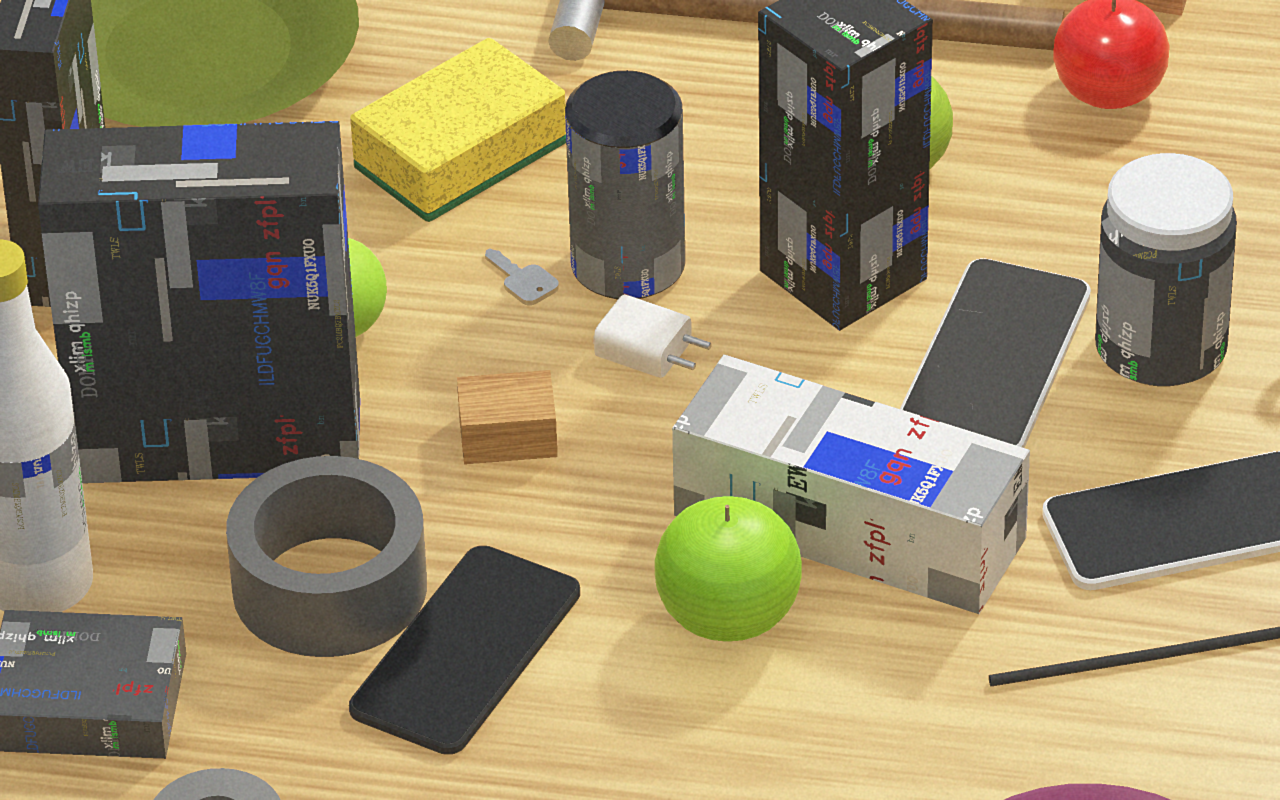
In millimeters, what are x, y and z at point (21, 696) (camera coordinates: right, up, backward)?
(-323, -155, -2832)

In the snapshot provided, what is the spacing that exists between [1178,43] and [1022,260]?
22.1 cm

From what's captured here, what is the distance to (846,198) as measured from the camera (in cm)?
300.6

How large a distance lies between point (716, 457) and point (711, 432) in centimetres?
1.4

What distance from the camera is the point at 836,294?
3.054 metres

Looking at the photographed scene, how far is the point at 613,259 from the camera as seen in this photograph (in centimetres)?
306.9

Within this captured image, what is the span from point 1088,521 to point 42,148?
2.023 ft

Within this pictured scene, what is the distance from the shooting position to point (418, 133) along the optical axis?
10.313 ft

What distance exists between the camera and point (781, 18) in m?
2.973

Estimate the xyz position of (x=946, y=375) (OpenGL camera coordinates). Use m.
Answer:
(0.171, 0.014, -3.030)

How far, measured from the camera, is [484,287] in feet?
10.185

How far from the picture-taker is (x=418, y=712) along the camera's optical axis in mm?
2847

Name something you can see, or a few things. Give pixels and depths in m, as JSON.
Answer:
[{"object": "phone", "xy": [998, 349], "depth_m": 3.045}]

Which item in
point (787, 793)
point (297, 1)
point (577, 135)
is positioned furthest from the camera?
point (297, 1)

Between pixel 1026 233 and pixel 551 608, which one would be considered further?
pixel 1026 233

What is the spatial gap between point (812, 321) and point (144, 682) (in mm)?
472

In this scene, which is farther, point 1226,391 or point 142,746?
point 1226,391

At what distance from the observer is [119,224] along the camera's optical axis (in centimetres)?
286.3
